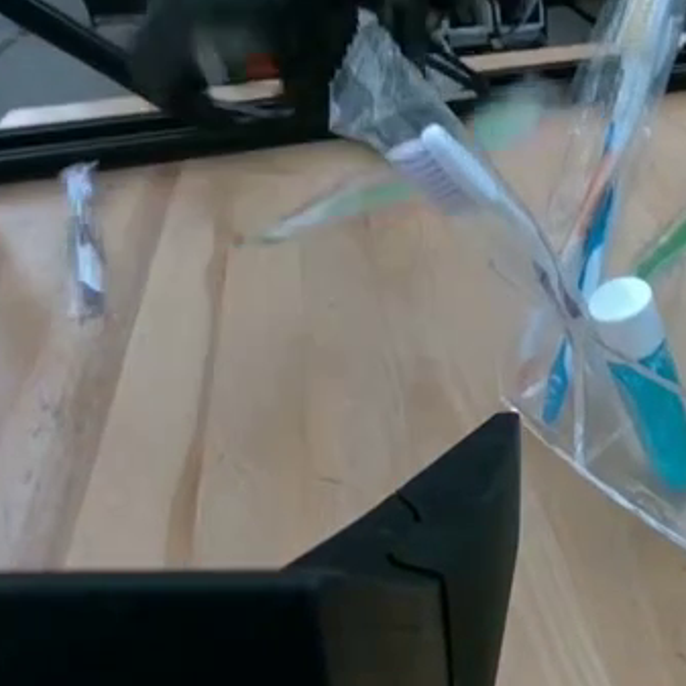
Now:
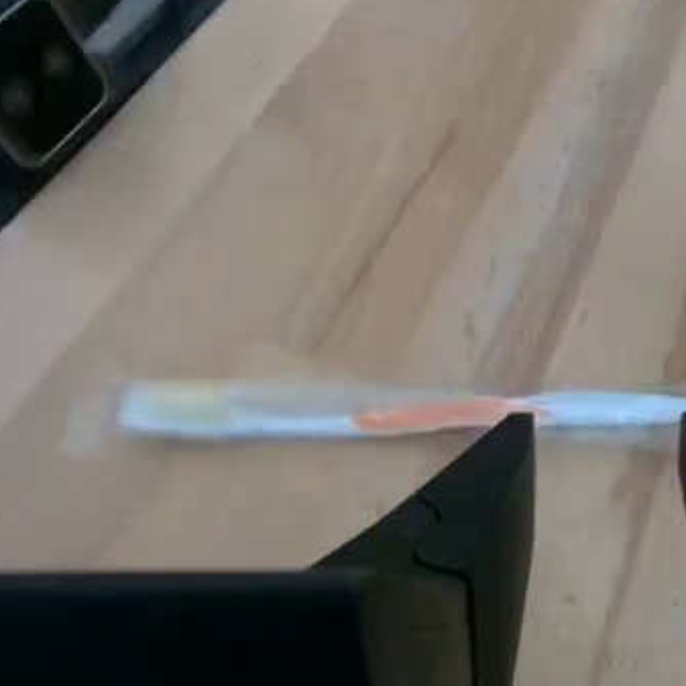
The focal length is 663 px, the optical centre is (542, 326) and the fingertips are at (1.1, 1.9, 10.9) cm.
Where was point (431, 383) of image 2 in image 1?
out of view
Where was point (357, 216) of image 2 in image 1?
out of view
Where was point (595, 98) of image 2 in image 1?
[52, 425]
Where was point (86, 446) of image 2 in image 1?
out of view
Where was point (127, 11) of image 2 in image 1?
out of view
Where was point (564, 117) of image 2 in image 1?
[23, 453]
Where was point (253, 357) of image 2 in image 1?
out of view
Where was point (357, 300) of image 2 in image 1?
out of view
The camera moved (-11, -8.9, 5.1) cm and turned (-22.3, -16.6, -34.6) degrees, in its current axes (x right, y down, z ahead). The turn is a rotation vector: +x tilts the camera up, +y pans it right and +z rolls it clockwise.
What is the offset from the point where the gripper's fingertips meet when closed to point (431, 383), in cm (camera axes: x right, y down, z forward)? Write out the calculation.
In image 1: out of view, so can't triangulate
Estimated depth: about 21.0 cm
Right of the camera = (x - centre x) * depth / focal length = (431 - 542) * 21.0 / 663 = -3.5 cm
Down from the camera = (y - centre y) * depth / focal length = (383 - 326) * 21.0 / 663 = 1.8 cm
Offset = (right, down, depth) - fingertips = (-3.5, 1.8, 21.0) - (1.1, 1.9, 10.9) = (-4.6, -0.1, 10.1) cm
Between the fingers? no
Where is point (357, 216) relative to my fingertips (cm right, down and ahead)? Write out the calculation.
In image 1: out of view, so can't triangulate
Estimated depth: about 23.2 cm
Right of the camera = (x - centre x) * depth / focal length = (357 - 542) * 23.2 / 663 = -6.5 cm
Down from the camera = (y - centre y) * depth / focal length = (216 - 326) * 23.2 / 663 = -3.8 cm
Offset = (right, down, depth) - fingertips = (-6.5, -3.8, 23.2) - (1.1, 1.9, 10.9) = (-7.6, -5.7, 12.3) cm
Between the fingers? no
